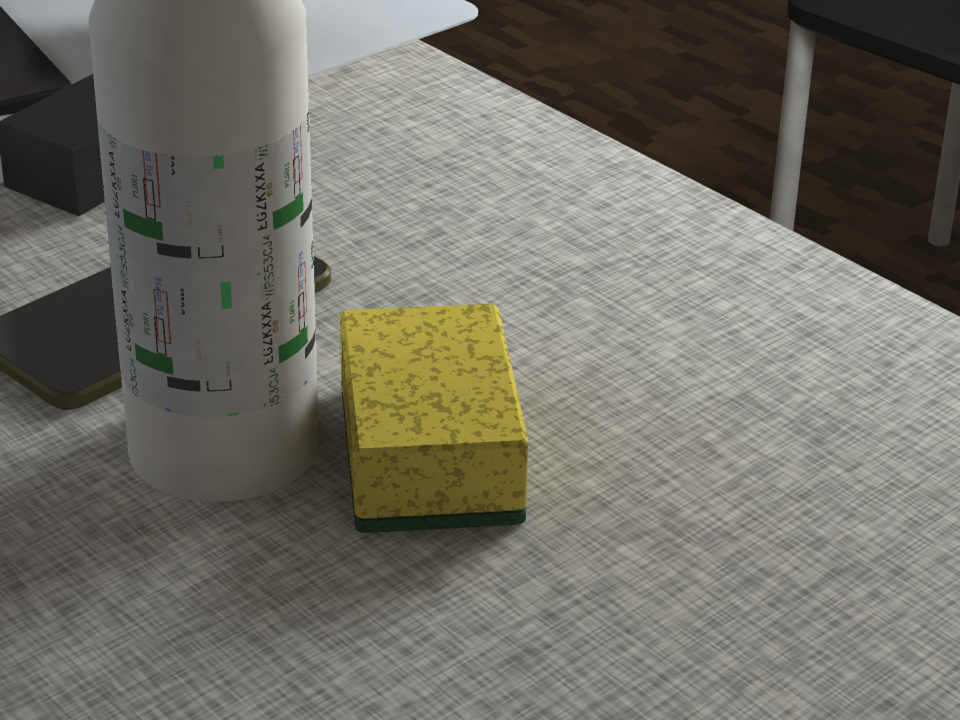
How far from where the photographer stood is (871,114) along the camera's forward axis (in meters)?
3.034

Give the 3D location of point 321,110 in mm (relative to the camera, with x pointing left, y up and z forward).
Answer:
(82, 130, 1087)

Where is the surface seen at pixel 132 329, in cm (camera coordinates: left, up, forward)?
(12.9, 1.1, 77.8)

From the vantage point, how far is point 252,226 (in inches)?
29.36

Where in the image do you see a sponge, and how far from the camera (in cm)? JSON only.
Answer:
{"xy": [432, 419], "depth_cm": 78.8}

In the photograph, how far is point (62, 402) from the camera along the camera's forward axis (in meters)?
0.854

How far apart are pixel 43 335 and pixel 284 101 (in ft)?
0.693

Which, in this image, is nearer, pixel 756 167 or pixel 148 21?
pixel 148 21

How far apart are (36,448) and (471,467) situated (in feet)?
0.597

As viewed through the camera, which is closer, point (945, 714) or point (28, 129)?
point (945, 714)

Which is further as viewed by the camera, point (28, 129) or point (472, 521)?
point (28, 129)

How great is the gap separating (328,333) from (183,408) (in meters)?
0.136

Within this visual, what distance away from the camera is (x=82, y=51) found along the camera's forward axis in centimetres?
113.8

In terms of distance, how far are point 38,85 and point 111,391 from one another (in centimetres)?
27.8

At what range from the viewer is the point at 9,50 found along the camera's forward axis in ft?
3.668

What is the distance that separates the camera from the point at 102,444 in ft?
2.747

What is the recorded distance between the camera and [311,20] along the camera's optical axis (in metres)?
1.177

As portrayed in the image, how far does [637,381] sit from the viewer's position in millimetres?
882
